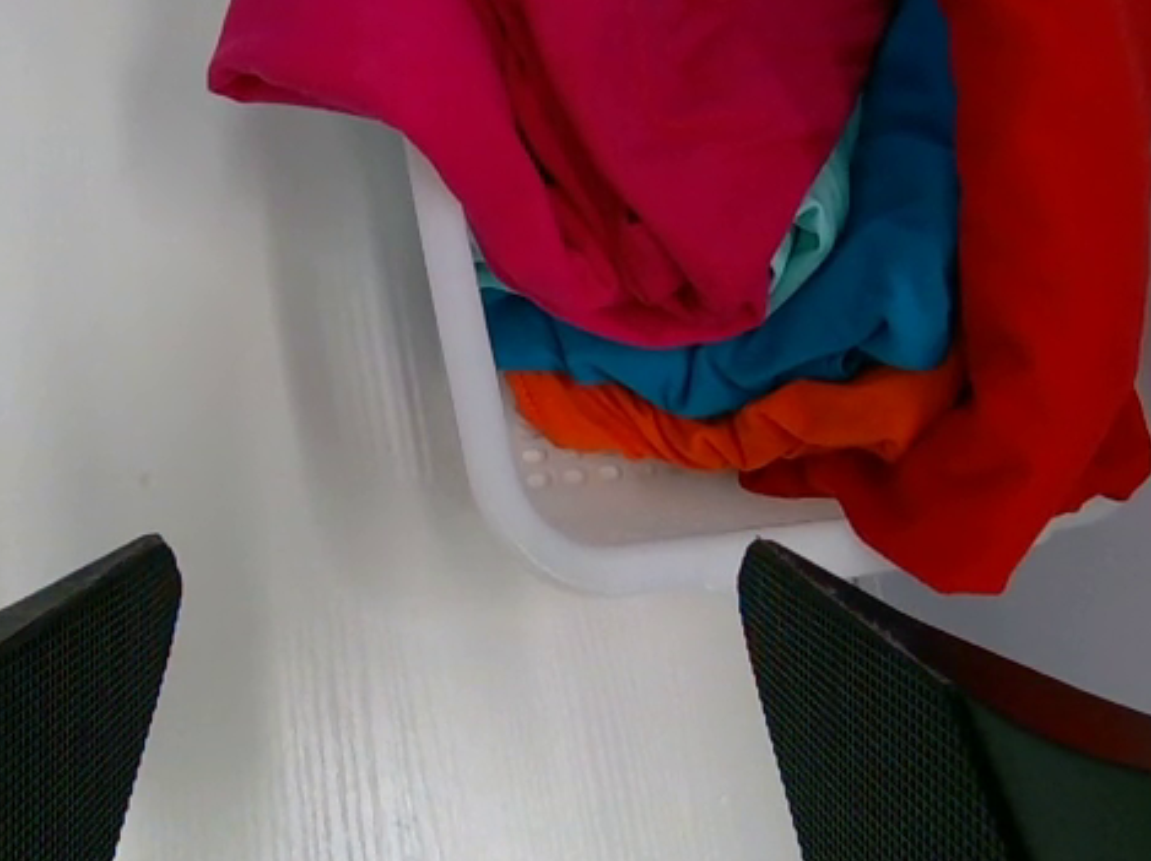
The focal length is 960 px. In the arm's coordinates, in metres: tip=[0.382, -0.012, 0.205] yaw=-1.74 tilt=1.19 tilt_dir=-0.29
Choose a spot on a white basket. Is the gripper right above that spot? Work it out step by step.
White basket: at (644, 540)
Where the gripper would land: (289, 659)
Gap right in the image ~ 0.082 m
Gap up in the image ~ 0.026 m
Image right, in the arm's axes = (cos(yaw), sin(yaw)) = (cos(-1.74), sin(-1.74)) = (-0.168, -0.986)
Image up, in the arm's axes = (-sin(yaw), cos(yaw)) = (0.986, -0.168)
Move = gap right * image right + gap up * image up = 0.082 * (-0.168, -0.986) + 0.026 * (0.986, -0.168) = (0.012, -0.085) m
Goal = tip + move = (0.382, -0.012) + (0.012, -0.085) = (0.394, -0.097) m
Length of the move = sqrt(0.012**2 + (-0.085)**2) = 0.086 m
Lined up (within 0.02 m)? 0.086 >= 0.02, so no
